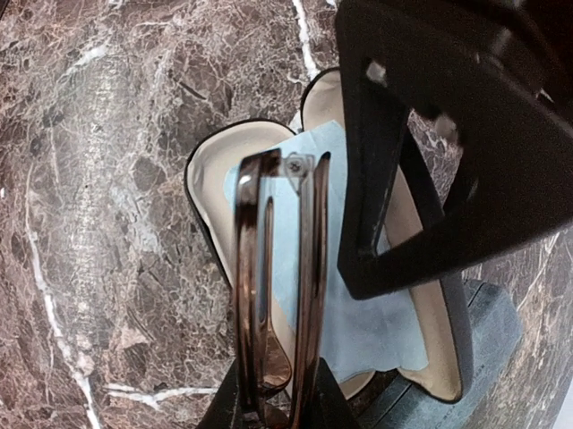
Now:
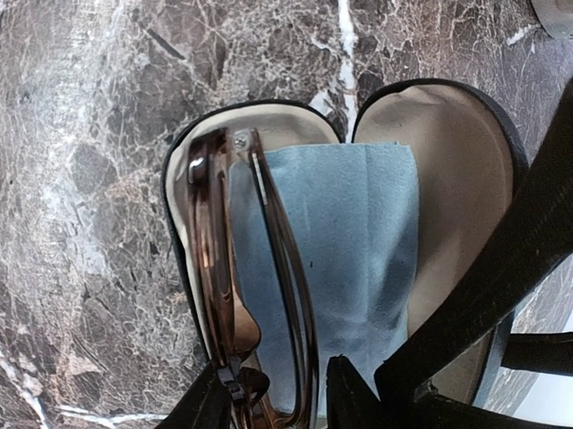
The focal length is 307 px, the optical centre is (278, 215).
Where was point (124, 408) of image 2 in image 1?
[166, 382]
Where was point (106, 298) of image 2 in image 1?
[157, 271]
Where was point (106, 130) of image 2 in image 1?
[157, 147]
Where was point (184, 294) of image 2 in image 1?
[217, 265]
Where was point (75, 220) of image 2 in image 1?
[135, 210]
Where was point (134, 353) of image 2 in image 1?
[178, 321]
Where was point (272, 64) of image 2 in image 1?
[263, 97]
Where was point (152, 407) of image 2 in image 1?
[192, 380]
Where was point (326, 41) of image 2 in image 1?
[297, 77]
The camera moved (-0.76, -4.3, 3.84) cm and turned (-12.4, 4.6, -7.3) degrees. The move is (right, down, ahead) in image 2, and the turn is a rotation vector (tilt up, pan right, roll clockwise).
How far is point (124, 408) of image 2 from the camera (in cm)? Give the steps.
Same point in image 1: (166, 382)
Lens distortion: too large to triangulate
Depth ≈ 11.5 cm
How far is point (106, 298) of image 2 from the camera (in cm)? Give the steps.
Same point in image 1: (157, 271)
Lens distortion: too large to triangulate
Depth ≈ 10.2 cm
